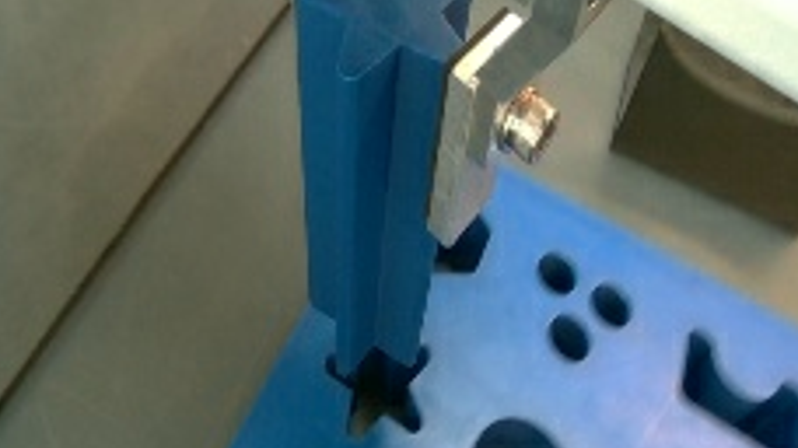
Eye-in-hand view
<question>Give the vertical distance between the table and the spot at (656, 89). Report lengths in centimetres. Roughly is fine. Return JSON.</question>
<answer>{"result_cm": 4}</answer>
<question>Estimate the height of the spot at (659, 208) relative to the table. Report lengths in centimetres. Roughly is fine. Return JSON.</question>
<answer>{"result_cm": 0}</answer>
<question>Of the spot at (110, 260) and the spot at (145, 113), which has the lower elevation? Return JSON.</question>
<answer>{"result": "spot at (110, 260)"}</answer>
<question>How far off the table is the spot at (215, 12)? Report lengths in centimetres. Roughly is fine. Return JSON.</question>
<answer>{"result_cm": 3}</answer>
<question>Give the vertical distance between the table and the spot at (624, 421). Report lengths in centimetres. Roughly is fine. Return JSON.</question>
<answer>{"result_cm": 5}</answer>
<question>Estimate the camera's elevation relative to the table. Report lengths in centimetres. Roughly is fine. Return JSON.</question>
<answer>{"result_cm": 26}</answer>
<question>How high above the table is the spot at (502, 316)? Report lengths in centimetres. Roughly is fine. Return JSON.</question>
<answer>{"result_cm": 5}</answer>
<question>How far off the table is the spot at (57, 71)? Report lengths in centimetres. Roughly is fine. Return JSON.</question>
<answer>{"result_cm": 6}</answer>
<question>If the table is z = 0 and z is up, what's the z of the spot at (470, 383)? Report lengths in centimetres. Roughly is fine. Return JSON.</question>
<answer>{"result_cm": 5}</answer>
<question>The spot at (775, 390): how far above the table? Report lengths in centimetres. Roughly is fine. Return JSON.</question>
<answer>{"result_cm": 5}</answer>
